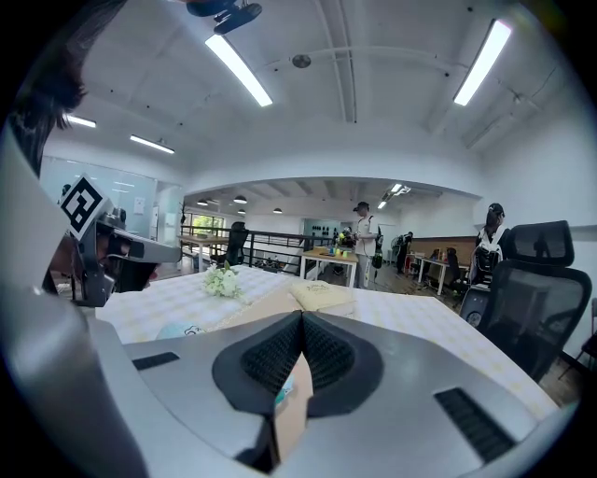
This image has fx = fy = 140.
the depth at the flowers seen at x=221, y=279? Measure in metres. Roughly 0.45 meters.
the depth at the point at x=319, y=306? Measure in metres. Roughly 0.39 meters.
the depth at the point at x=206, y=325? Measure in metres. Roughly 0.28 meters.
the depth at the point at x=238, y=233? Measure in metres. Roughly 2.44 meters.
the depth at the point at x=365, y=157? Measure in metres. Roughly 2.43 meters.
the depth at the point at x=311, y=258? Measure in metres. Roughly 1.96 meters.
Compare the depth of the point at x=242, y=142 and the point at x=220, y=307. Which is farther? The point at x=242, y=142.
